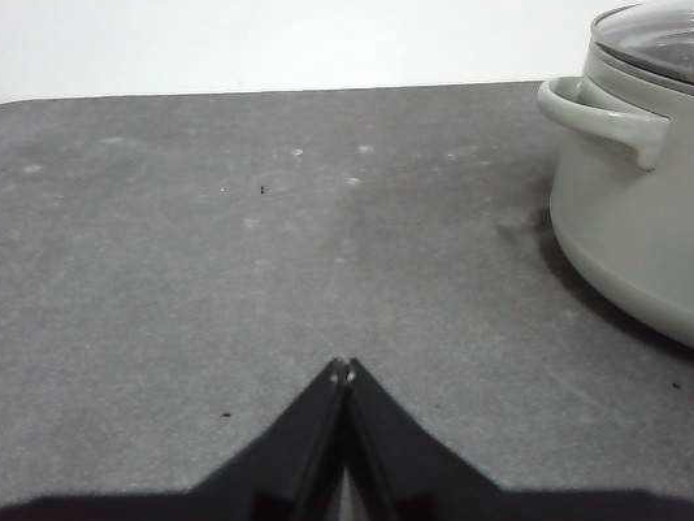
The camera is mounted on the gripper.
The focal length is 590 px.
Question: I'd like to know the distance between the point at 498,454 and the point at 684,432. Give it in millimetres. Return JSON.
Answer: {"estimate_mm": 87}

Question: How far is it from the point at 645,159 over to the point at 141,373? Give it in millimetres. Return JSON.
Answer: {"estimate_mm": 268}

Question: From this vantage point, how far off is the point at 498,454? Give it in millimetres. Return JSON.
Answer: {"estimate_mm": 261}

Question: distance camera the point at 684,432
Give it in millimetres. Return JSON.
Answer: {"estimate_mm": 270}

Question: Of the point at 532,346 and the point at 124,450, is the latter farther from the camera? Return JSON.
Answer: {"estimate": false}

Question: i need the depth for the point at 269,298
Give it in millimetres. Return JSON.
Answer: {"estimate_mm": 361}

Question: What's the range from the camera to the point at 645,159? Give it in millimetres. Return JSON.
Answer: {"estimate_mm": 274}

